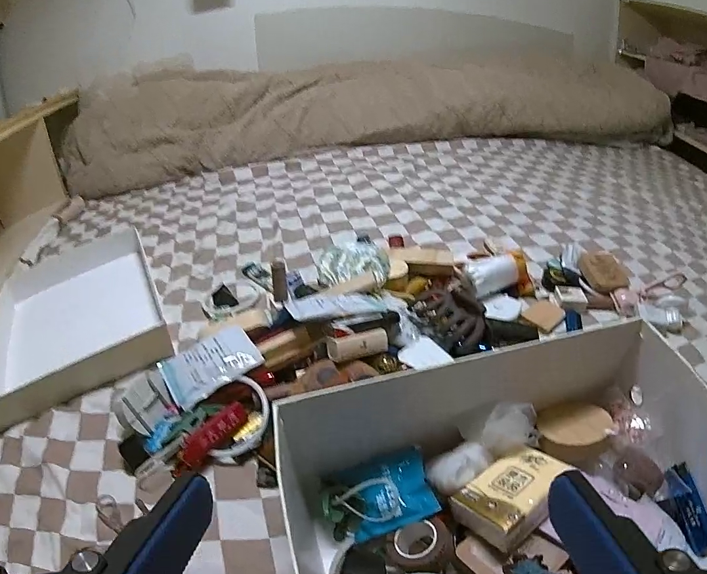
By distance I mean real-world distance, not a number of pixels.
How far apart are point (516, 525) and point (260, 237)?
57.4 centimetres

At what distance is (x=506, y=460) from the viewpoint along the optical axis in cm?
25.2

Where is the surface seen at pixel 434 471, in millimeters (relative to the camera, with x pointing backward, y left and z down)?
(-261, -57, 130)

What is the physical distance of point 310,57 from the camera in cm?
115.1

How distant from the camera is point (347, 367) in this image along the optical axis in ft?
1.22

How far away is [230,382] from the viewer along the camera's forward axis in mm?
372

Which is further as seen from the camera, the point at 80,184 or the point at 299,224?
the point at 80,184

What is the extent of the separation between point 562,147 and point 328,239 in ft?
2.77

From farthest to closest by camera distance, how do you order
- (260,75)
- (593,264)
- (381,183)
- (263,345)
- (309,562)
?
1. (260,75)
2. (381,183)
3. (593,264)
4. (263,345)
5. (309,562)

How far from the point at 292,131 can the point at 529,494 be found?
97.5cm

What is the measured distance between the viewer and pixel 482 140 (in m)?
1.05

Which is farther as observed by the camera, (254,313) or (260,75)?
(260,75)

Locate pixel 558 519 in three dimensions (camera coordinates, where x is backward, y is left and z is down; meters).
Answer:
(-0.089, -0.058, 0.063)

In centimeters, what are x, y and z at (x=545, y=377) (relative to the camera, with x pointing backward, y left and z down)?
(-28.4, -15.0, 6.7)

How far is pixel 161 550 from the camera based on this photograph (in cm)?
7.1

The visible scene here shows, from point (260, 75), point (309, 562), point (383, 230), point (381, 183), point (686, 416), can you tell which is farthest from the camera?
point (260, 75)

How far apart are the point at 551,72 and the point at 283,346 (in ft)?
4.20

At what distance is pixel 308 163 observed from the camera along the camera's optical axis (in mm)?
927

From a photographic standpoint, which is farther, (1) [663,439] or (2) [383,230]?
(2) [383,230]

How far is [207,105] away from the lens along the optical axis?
93.5cm

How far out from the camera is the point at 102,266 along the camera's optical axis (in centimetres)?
61.7

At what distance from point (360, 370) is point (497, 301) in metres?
0.21

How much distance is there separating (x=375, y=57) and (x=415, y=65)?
0.18m
